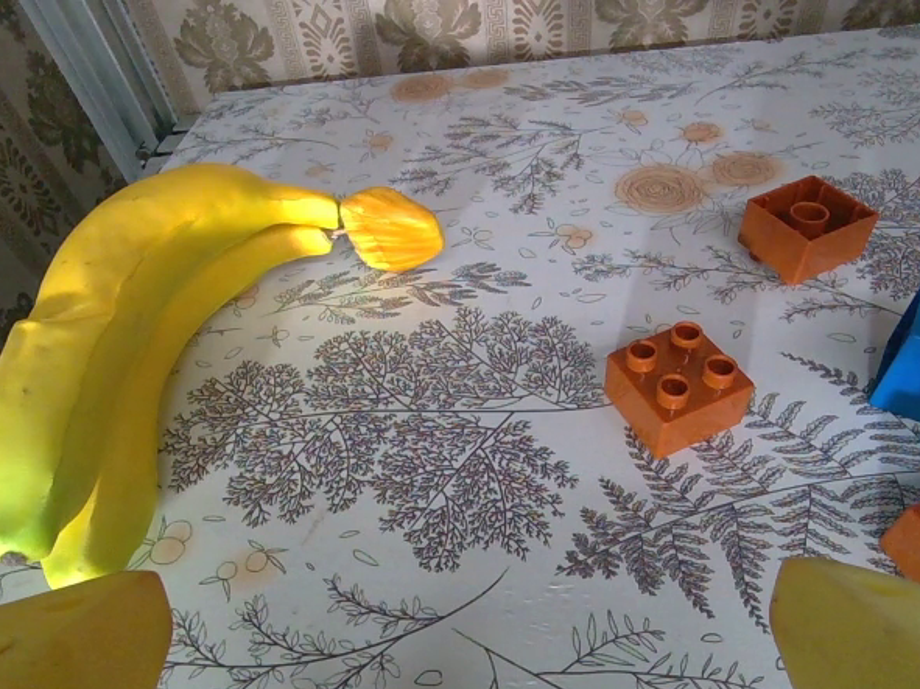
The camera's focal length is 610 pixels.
If the hand sits mid-frame, which side of it, right or left, has more room to spare because of the banana located at x=136, y=339? right
Filling the blank in 'the orange brick located at x=677, y=381 is to the ___ of the banana located at x=136, y=339', which word makes it false, left or right? left
Is the claim 'the orange brick located at x=677, y=381 is not on the left side of the photo' correct? yes
Should a rope on the blue brick located at x=919, y=350 be pulled leftwards to centre it in the frame? yes
